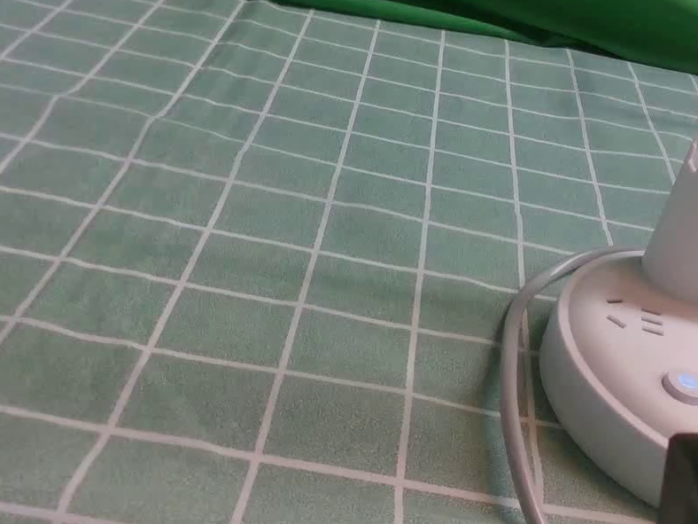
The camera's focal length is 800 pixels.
In this image, the depth of the lit button at (684, 386) is roughly 0.27m.
A straight line from the spot at (409, 234) to the lit button at (684, 386) would be 0.15m long.
The distance from the camera to the spot at (50, 196) is 0.37m.
The additional distance from the camera to the spot at (457, 44), beyond the spot at (344, 451), is 0.31m.
In terms of distance to the camera, between the spot at (615, 142) and the spot at (409, 234) the larger belongs to the spot at (615, 142).
The distance between the lens and the spot at (486, 483) is 0.27m.
